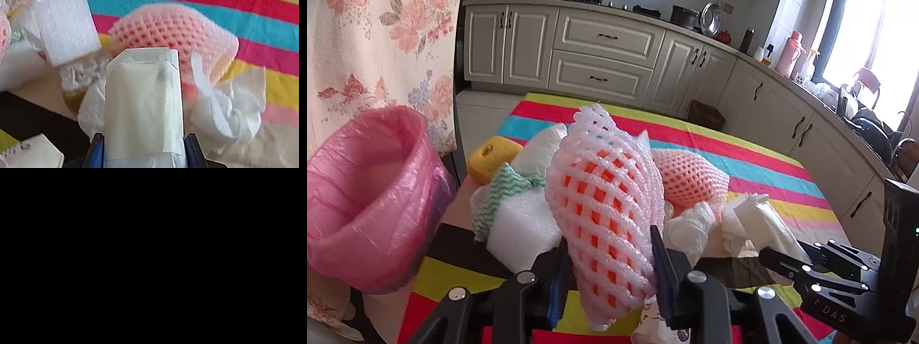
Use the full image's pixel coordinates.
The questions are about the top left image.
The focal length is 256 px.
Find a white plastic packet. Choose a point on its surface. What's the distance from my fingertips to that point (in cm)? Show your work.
Where the fingertips would meet: pixel (145, 150), depth ~ 12.9 cm
White plastic packet: pixel (143, 133), depth ~ 10.9 cm
Ahead = object depth - fingertip depth = 10.9 - 12.9 = -2.0 cm
Right of the fingertips ~ -0.1 cm
Down from the fingertips ~ -1.3 cm
Straight-line distance = sqrt(ahead**2 + right**2 + down**2) = sqrt((-2.0)**2 + (-0.1)**2 + (-1.3)**2) = 2.4 cm
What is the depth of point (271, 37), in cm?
29.2
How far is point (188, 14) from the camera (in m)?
0.235
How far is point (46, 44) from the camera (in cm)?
22.2
